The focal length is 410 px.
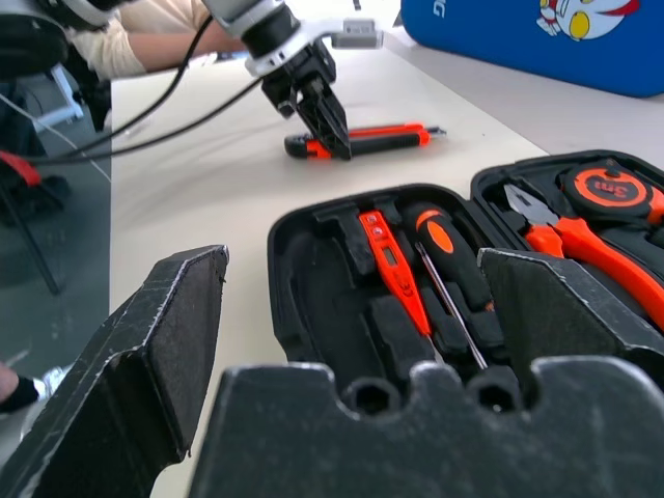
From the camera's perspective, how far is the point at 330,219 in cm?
29.4

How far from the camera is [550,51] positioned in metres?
0.473

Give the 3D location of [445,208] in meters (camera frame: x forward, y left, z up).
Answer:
(0.298, -0.085, 0.029)

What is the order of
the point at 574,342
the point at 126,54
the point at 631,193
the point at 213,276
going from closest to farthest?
1. the point at 574,342
2. the point at 213,276
3. the point at 631,193
4. the point at 126,54

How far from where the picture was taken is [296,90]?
34.5 centimetres

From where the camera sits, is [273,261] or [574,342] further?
[273,261]

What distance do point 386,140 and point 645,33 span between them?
28.5 cm

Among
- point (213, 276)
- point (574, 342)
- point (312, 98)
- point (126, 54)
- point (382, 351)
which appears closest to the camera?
point (574, 342)

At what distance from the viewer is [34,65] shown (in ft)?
0.976

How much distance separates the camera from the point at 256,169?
385mm

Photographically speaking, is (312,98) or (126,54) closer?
(312,98)

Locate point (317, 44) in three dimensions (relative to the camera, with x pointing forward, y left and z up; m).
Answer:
(0.328, 0.007, 0.164)

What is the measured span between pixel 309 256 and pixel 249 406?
23.7cm

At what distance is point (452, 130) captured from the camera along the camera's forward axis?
1.361ft

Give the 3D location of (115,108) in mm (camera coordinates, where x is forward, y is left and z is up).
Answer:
(504, 261, 173)

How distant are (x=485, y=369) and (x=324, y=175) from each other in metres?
0.225

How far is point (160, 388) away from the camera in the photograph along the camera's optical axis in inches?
2.36

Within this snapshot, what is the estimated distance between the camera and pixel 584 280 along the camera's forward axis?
0.069 metres

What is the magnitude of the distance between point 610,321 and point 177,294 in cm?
6.7

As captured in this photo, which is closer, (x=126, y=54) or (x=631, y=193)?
(x=631, y=193)

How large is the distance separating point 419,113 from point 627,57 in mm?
219

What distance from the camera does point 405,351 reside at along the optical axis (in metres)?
0.211

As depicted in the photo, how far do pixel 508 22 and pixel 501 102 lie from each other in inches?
4.65
